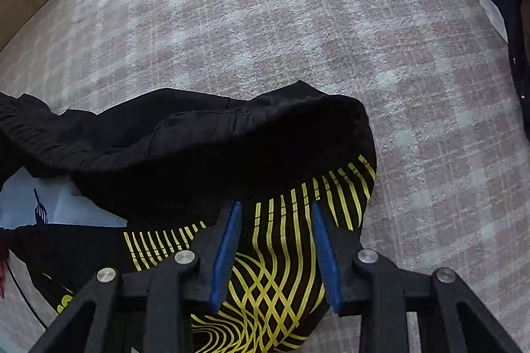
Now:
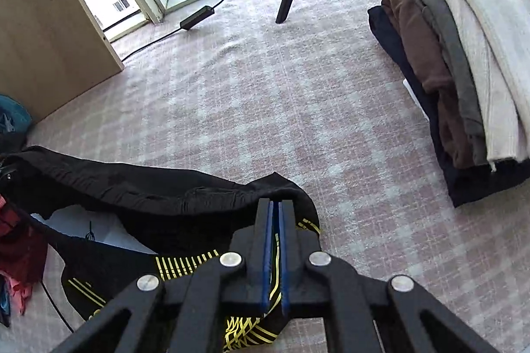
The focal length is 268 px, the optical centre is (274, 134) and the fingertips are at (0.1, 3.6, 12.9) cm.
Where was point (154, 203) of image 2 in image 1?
[109, 158]
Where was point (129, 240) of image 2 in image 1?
[88, 209]
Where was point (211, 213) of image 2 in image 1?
[195, 148]
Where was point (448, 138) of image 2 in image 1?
out of view
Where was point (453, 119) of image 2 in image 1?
out of view
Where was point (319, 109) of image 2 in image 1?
out of view
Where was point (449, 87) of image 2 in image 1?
out of view
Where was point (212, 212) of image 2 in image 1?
[196, 147]
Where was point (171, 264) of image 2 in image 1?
[145, 241]
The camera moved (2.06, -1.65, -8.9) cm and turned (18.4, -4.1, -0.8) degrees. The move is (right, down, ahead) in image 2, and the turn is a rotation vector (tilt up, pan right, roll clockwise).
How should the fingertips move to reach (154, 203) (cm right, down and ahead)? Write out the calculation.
Match in image 1: (109, 158)
Lens distortion: too large to triangulate
Depth by eye: about 20.6 cm
Right of the camera: about -10.2 cm
Down from the camera: about 5.9 cm
Offset = (right, down, depth) - fingertips = (-10.2, 5.9, 20.6) - (0.1, 3.6, 12.9) = (-10.3, 2.3, 7.7) cm
Between the fingers? no
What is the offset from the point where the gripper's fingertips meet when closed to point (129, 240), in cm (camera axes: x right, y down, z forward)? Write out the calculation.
Match in image 1: (88, 209)
Lens distortion: too large to triangulate
Depth by eye: about 21.2 cm
Right of the camera: about -13.8 cm
Down from the camera: about 10.0 cm
Offset = (right, down, depth) - fingertips = (-13.8, 10.0, 21.2) - (0.1, 3.6, 12.9) = (-13.9, 6.4, 8.3) cm
Between the fingers? no
